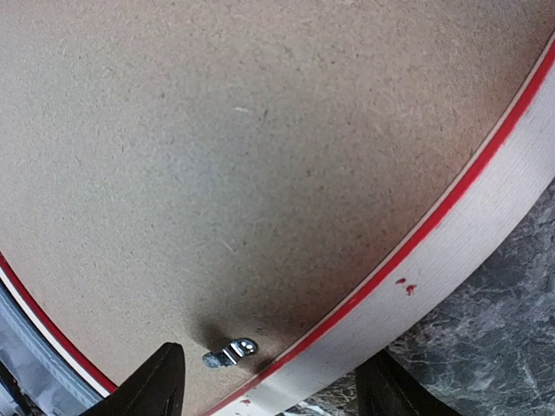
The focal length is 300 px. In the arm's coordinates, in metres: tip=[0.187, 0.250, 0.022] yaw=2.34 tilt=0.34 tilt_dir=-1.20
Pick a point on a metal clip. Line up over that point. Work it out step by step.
Metal clip: at (230, 353)
Spot straight below the gripper: (270, 359)
Error right in the picture: about -0.015 m
Error up in the picture: about -0.001 m
Picture right, in the arm's axes = (cos(yaw), sin(yaw)) = (cos(2.34), sin(2.34)) = (-0.696, 0.718)
Picture up, in the arm's axes = (-sin(yaw), cos(yaw)) = (-0.718, -0.696)
Move = error right * picture right + error up * picture up = -0.015 * (-0.696, 0.718) + (-0.001) * (-0.718, -0.696) = (0.011, -0.010) m
Target = tip + move = (0.187, 0.250) + (0.011, -0.010) = (0.198, 0.240) m
Length of the move = sqrt(0.011^2 + (-0.010)^2) = 0.015 m
Lined up to begin with (within 0.02 m)? 0.015 < 0.02, so yes
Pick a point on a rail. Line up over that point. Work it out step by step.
Rail: at (460, 234)
Spot straight below the gripper: (270, 359)
Error right in the picture: about 0.045 m
Error up in the picture: about 0.057 m
Picture right, in the arm's axes = (cos(yaw), sin(yaw)) = (cos(2.34), sin(2.34)) = (-0.696, 0.718)
Picture up, in the arm's axes = (-sin(yaw), cos(yaw)) = (-0.718, -0.696)
Move = error right * picture right + error up * picture up = 0.045 * (-0.696, 0.718) + 0.057 * (-0.718, -0.696) = (-0.072, -0.007) m
Target = tip + move = (0.187, 0.250) + (-0.072, -0.007) = (0.115, 0.243) m
Length of the move = sqrt((-0.072)^2 + (-0.007)^2) = 0.072 m
Lined up to begin with (within 0.02 m)? 0.072 >= 0.02, so no
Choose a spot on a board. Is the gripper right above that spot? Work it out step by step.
Board: at (217, 156)
Spot straight below the gripper: (270, 359)
Error right in the picture: about -0.015 m
Error up in the picture: about 0.068 m
Picture right, in the arm's axes = (cos(yaw), sin(yaw)) = (cos(2.34), sin(2.34)) = (-0.696, 0.718)
Picture up, in the arm's axes = (-sin(yaw), cos(yaw)) = (-0.718, -0.696)
Move = error right * picture right + error up * picture up = -0.015 * (-0.696, 0.718) + 0.068 * (-0.718, -0.696) = (-0.038, -0.058) m
Target = tip + move = (0.187, 0.250) + (-0.038, -0.058) = (0.149, 0.192) m
Length of the move = sqrt((-0.038)^2 + (-0.058)^2) = 0.069 m
Lined up (within 0.02 m)? 0.069 >= 0.02, so no
